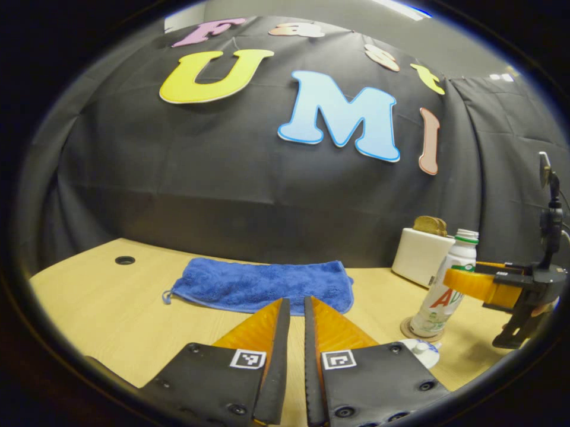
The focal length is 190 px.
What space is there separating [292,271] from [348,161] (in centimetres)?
38.0

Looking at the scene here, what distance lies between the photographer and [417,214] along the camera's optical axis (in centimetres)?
55.6

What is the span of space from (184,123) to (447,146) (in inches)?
37.97

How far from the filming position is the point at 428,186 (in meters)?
0.543

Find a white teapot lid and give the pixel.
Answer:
(423, 351)

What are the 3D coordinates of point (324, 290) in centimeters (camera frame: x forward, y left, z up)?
(35.9, -7.8, -17.8)

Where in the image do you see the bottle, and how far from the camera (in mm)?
[444,293], 179 mm

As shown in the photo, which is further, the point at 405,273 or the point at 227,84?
the point at 405,273

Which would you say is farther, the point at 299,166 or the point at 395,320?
the point at 299,166

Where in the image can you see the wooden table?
(111,308)

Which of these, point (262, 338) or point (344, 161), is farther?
point (344, 161)

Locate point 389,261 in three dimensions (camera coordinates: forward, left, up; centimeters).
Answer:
(58.1, -36.0, -19.2)

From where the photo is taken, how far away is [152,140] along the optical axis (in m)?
0.447

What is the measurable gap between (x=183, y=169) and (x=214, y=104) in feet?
0.783

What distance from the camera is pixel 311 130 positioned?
50.0 cm

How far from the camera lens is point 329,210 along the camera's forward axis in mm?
538

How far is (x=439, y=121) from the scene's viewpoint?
510mm

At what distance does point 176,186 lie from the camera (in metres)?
0.485

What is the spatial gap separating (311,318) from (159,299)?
30.9cm

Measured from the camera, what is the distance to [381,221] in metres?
0.553

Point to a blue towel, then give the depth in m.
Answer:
(266, 284), 0.364 m
